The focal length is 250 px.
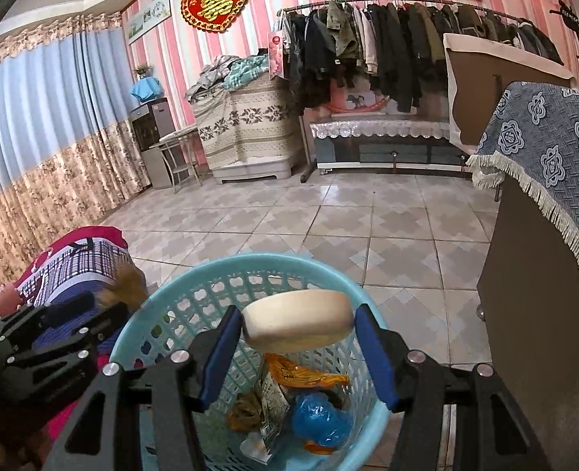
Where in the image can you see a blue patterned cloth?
(558, 181)

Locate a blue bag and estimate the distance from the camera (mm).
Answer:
(320, 418), 193 mm

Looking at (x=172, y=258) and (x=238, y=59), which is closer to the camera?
(x=172, y=258)

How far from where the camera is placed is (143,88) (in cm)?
204.4

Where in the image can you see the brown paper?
(125, 285)

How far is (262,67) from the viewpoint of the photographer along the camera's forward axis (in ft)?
4.759

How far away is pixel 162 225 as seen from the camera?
169.6 centimetres

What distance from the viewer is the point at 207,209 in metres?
1.727

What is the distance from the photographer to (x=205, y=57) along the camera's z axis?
75.11 inches

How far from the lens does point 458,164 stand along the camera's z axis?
4.727 ft

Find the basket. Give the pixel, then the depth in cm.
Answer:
(167, 297), 24.5 cm

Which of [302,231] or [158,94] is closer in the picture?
[302,231]

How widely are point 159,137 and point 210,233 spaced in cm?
168.6

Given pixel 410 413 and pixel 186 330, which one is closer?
pixel 410 413

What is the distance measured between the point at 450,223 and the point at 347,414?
115.8cm

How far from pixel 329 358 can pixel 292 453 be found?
0.525 ft

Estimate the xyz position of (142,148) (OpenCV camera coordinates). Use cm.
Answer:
(-173.8, -103.9, 243.0)

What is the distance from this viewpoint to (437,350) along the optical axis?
1.864 ft

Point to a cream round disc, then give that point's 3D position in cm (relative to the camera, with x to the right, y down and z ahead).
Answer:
(298, 326), at (0.4, 3.9, 10.2)

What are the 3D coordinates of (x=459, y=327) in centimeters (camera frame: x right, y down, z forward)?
(53.1, 28.5, 60.6)

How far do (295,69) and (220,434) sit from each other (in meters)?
1.721

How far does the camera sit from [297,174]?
196.5cm
